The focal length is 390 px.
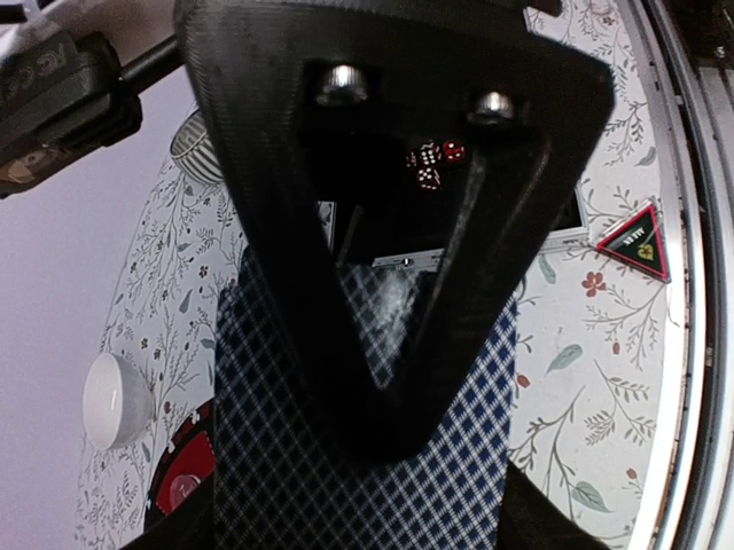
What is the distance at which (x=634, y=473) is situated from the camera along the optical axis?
190mm

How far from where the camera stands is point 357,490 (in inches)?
2.62

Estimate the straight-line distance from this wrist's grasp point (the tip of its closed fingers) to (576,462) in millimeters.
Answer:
200

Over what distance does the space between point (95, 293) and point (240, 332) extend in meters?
0.60

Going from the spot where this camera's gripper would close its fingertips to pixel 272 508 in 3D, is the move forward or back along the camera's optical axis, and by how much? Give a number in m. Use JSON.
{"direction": "back", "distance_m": 0.029}

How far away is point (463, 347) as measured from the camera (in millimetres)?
63

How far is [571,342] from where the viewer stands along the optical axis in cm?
24.2

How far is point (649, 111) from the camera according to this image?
260 millimetres

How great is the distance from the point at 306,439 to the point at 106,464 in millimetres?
578

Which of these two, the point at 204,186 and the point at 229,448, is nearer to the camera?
the point at 229,448

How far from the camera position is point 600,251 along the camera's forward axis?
9.84 inches

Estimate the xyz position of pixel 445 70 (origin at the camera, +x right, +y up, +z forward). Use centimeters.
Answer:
(1.0, 2.5, 4.4)

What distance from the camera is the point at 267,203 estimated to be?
47mm

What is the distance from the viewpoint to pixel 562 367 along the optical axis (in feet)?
0.79

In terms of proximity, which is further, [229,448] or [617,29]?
[617,29]

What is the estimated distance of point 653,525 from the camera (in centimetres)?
17.1

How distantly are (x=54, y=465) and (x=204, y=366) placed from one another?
0.38 metres

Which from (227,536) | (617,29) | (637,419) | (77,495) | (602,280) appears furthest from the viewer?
(77,495)

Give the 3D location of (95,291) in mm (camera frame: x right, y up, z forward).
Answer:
(-427, -34, 523)

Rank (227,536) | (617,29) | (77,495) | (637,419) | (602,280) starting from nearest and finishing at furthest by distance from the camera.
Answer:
(227,536) < (637,419) < (602,280) < (617,29) < (77,495)

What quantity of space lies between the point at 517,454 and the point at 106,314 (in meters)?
0.61

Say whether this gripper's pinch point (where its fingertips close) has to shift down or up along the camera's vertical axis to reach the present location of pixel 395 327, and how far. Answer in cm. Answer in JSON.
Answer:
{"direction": "up", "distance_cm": 4.1}

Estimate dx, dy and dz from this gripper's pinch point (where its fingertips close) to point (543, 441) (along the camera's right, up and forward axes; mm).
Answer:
(120, -64, 135)

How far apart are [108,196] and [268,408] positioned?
626 millimetres

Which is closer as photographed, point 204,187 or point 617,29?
point 617,29

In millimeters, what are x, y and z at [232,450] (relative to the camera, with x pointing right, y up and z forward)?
(-25, -35, 67)

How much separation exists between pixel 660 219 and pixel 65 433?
0.79m
